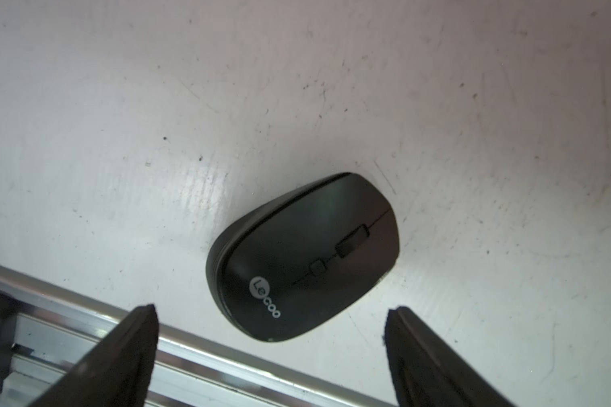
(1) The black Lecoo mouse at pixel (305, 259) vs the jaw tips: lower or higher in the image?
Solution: higher
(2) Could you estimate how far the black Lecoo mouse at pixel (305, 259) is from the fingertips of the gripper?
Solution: 1.5 in
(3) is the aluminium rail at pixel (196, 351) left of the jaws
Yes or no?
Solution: yes
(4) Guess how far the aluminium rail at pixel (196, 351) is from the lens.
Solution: 6.5 in
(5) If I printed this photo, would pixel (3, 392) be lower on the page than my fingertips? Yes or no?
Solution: yes
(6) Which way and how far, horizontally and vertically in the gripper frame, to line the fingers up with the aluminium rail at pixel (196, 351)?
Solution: left 2.0 in; down 3.1 in
